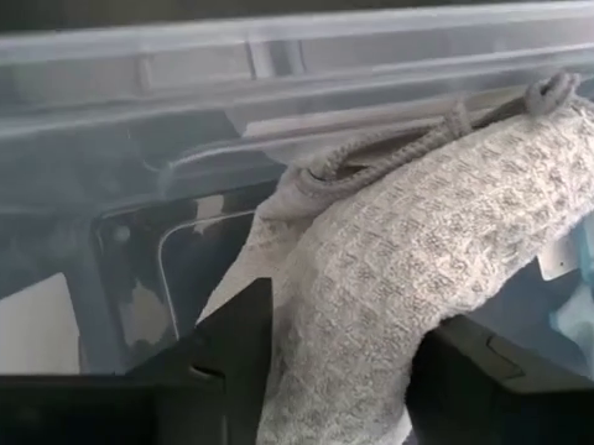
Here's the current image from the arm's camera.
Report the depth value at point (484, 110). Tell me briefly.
Approximately 10.1 cm.

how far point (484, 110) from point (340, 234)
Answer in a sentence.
It comes to 5.0 cm.

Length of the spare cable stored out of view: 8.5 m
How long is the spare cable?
The spare cable is 8.5 m long.

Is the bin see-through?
Yes, it's clear plastic.

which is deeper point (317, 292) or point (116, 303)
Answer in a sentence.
Point (116, 303) sits farther back.

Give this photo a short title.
Gripper Holding a Textured Cloth

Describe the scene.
Two black gripper fingers hold a pale, textured cloth with a grey cord along its edge. Behind it is a clear plastic bin with ridged rims. Some white and pale blue items are partly visible near the sides.

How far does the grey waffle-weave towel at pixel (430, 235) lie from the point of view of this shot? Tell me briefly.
Depth: 8.3 cm.

